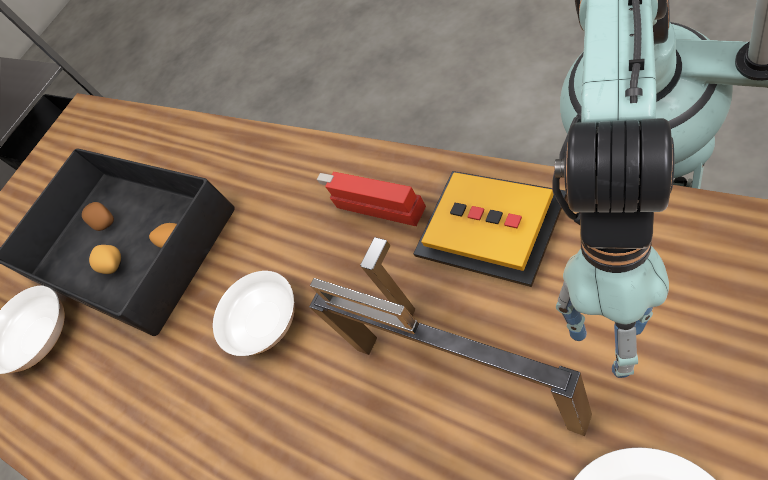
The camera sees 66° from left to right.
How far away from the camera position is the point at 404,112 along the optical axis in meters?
2.72

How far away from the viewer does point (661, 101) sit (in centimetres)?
115.0

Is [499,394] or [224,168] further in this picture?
[224,168]

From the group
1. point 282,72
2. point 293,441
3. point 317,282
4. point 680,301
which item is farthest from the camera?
point 282,72

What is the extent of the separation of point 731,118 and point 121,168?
204.1 cm

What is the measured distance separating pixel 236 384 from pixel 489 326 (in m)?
0.55

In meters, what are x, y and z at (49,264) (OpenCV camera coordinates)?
(-0.951, 0.070, 1.689)

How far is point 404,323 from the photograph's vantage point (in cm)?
89.0

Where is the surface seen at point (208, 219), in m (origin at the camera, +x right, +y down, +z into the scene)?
(-0.435, -0.051, 1.472)

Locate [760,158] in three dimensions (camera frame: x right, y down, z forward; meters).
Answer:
(1.270, -0.275, 2.006)

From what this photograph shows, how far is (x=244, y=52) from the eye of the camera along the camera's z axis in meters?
3.42

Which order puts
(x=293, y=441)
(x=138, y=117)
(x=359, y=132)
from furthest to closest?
1. (x=359, y=132)
2. (x=138, y=117)
3. (x=293, y=441)

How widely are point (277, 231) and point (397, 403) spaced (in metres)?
0.55

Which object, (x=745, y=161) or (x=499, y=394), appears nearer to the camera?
(x=499, y=394)

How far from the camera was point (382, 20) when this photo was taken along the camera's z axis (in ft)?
10.22

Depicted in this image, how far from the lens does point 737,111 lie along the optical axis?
2.12 meters

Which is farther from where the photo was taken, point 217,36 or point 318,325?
point 217,36

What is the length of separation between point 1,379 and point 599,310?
61.85 inches

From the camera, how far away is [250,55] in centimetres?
338.7

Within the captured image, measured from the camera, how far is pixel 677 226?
1101 millimetres

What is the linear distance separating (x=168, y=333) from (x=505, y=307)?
31.46 inches

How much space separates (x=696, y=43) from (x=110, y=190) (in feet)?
5.12

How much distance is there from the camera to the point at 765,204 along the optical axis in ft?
3.49
